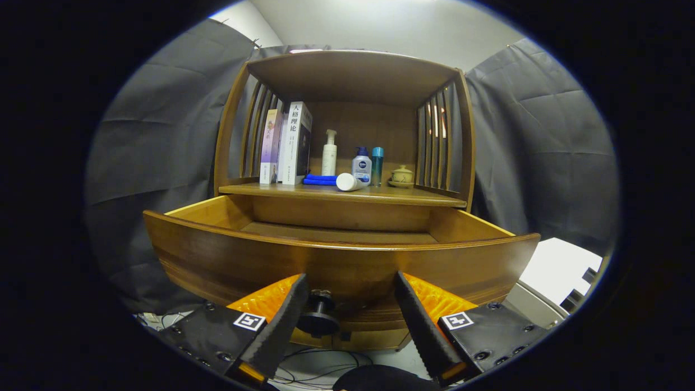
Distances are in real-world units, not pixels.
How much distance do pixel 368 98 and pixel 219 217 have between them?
637 mm

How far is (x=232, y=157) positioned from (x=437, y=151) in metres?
0.950

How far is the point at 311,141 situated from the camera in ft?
2.172

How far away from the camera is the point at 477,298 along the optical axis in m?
0.144

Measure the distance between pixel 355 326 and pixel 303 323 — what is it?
0.225 feet

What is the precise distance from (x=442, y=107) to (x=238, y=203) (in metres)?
0.643

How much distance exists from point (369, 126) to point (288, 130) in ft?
1.081

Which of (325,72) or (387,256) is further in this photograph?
(325,72)

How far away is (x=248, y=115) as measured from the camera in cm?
41.4

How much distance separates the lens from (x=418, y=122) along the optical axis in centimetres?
62.3

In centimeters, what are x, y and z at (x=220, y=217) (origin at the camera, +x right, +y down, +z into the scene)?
(-26.4, 4.8, 31.2)

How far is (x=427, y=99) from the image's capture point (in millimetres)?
515

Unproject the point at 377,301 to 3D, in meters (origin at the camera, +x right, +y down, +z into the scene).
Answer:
(0.026, 0.110, 0.139)

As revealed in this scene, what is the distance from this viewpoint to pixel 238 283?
0.451 feet

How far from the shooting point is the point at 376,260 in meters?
0.134

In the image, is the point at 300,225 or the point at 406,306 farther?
the point at 300,225

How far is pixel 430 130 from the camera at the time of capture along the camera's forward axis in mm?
529

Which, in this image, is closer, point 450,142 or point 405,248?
point 405,248

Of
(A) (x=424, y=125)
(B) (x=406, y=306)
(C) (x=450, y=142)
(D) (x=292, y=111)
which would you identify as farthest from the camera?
(A) (x=424, y=125)

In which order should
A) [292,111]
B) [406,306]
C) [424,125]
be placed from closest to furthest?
[406,306] → [292,111] → [424,125]

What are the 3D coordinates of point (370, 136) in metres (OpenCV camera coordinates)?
(0.085, -0.258, 0.658)

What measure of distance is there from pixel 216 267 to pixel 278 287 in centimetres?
8.6

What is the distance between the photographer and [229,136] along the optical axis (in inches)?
13.60
